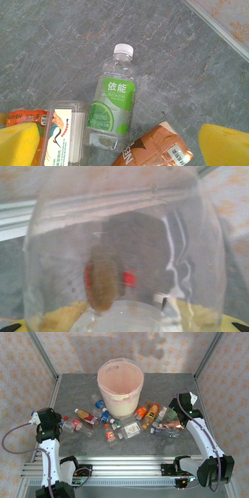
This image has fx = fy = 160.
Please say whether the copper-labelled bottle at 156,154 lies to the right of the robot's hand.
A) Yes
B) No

A

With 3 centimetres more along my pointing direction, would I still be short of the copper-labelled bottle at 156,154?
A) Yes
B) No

A

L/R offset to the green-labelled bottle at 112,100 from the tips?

Left: 0.8 centimetres.

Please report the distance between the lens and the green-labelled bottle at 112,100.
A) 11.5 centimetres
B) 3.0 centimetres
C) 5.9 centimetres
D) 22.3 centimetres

D

